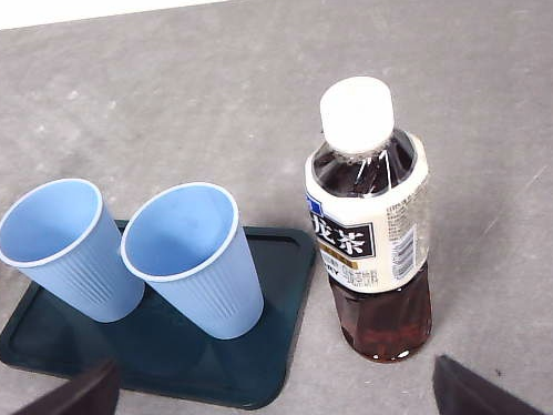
1. Which word wrongly describes where the blue cup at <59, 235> is relative to the bottle at <367, 174>, right or left?
right
2. Would pulling the blue cup toward the bottle at <367, 174> mean dragging it to the right in the image?
yes
3. Someone ordered these by distance from the lens, farthest first: the blue cup, then the bottle at <367, 174>. Is that wrong or correct?
correct
